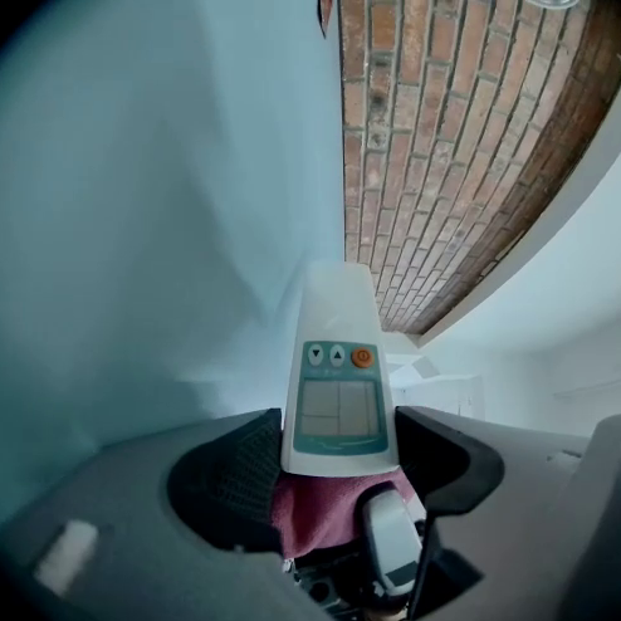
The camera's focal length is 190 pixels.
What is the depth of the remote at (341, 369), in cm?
10.0
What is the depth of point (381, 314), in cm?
128.5
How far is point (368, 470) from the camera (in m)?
0.071
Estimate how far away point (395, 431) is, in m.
0.083
